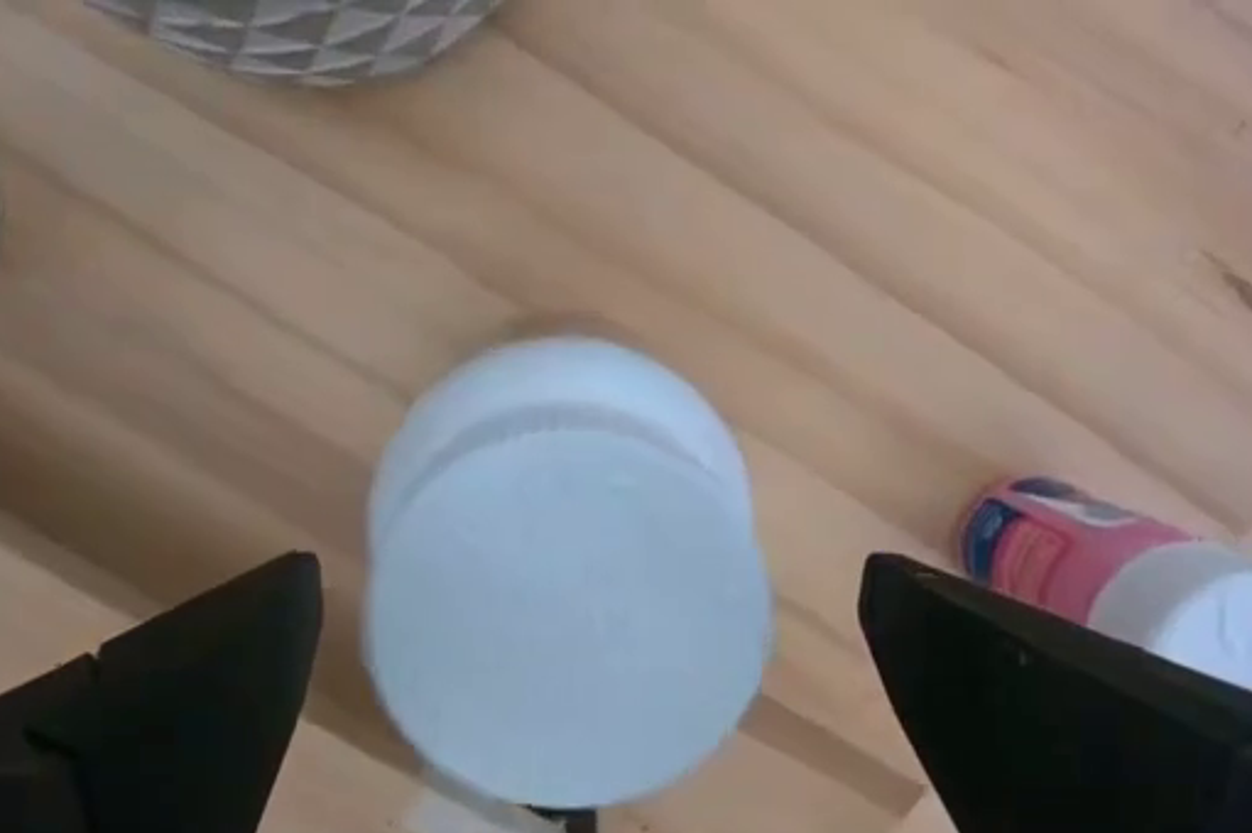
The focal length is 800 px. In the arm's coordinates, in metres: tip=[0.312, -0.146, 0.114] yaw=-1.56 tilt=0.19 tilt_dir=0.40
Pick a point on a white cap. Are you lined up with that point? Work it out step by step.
White cap: pixel (572, 591)
Going straight down, the gripper lands at: (604, 583)
Gap right in the image ≈ -0.004 m
Gap up in the image ≈ 0.002 m
Image right, in the arm's axes = (cos(yaw), sin(yaw)) = (cos(-1.56), sin(-1.56)) = (0.011, -1.000)
Image up, in the arm's axes = (-sin(yaw), cos(yaw)) = (1.000, 0.011)
Move = gap right × image right + gap up × image up = -0.004 × (0.011, -1.000) + 0.002 × (1.000, 0.011) = (0.002, 0.004) m
Target = tip + move = (0.312, -0.146) + (0.002, 0.004) = (0.314, -0.142) m
Distance to move = √(0.002² + 0.004²) = 0.004 m
Lined up (within 0.02 m)? 0.004 < 0.02, so yes
